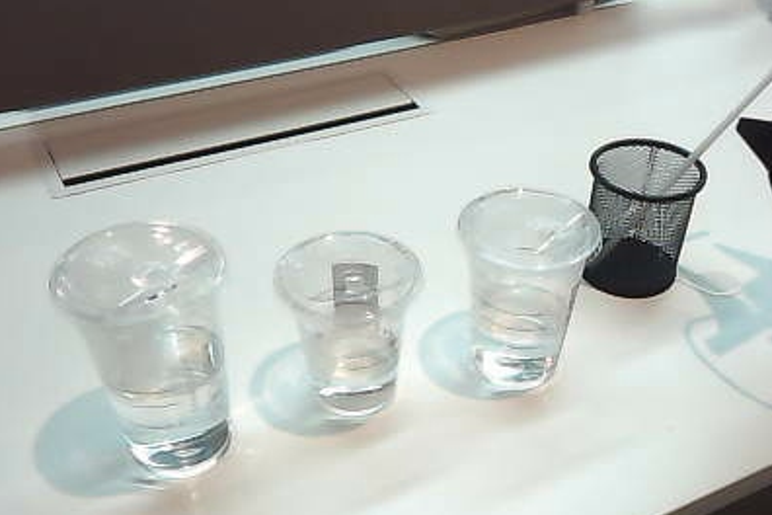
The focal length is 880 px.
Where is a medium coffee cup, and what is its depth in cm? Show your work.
Location: (523, 287)
Opposite edges: (524, 187), (548, 379)
Span in pixels = √((548 − 524)² + (379 − 187)²) = 193 px
Real span ≈ 14.0 cm
Distance = focal length × real span ÷ span in pixels = 880 × 14.0 ÷ 193 = 63.8 cm
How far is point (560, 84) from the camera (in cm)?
102.7
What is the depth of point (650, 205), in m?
0.677
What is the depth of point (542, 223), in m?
0.613
